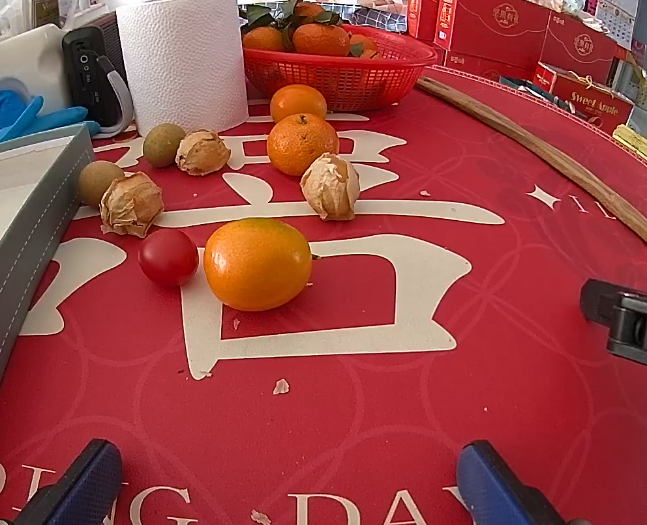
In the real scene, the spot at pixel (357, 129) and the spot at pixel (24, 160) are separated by 21.7cm, point to point.
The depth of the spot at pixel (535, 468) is 10.6cm.
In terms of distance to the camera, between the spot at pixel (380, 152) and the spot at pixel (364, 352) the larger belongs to the spot at pixel (380, 152).
